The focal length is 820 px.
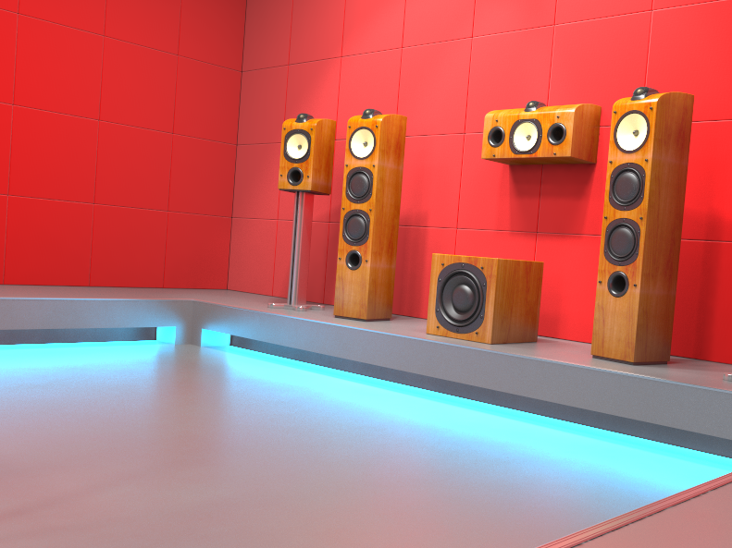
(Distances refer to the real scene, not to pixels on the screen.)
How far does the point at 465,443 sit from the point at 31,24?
357cm

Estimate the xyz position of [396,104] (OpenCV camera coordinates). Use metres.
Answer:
(0.17, -0.96, 4.66)

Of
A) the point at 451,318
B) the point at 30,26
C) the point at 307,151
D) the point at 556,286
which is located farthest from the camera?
the point at 30,26

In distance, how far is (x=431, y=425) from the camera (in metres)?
2.89

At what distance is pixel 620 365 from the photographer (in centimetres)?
298

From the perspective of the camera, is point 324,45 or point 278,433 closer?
point 278,433

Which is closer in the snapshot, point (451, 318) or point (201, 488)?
point (201, 488)

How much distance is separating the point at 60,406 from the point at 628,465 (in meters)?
1.87

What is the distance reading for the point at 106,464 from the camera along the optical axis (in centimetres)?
214

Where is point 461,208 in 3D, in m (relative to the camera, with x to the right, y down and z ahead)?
(0.50, -0.34, 4.30)

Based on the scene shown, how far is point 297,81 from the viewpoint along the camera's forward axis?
5281 millimetres

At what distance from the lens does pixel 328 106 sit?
5.06 meters

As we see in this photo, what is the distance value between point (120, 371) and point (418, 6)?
2525mm

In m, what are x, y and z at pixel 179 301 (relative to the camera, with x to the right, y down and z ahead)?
(-1.02, 0.15, 4.56)

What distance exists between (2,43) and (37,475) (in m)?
3.34

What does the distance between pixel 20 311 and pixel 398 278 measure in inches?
75.9

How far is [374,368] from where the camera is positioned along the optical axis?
3890 mm

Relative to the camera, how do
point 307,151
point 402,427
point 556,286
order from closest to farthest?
point 402,427, point 556,286, point 307,151

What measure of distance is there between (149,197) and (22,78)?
1.00 metres

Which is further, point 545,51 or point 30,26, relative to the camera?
point 30,26

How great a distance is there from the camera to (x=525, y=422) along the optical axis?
3.05 metres

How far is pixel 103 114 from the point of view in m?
5.03

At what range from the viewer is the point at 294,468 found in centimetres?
221
